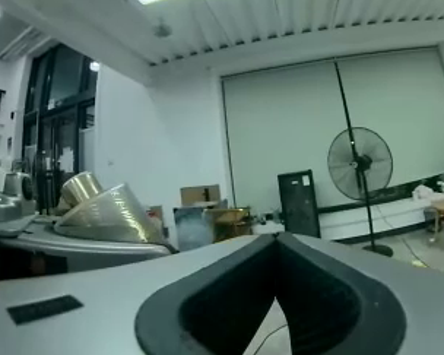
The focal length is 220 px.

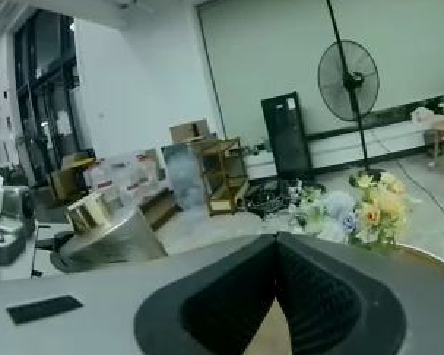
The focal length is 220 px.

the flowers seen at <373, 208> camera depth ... 0.36 metres.
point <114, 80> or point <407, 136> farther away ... Point <114, 80>.
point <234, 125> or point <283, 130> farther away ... Point <234, 125>.
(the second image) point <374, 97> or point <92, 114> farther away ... Point <92, 114>.
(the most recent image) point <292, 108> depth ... 1.92 metres.
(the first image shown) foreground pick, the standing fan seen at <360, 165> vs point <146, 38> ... The standing fan seen at <360, 165>.
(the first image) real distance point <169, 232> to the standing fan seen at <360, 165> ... 2.62 metres.
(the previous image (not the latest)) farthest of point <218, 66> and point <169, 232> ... Point <169, 232>.
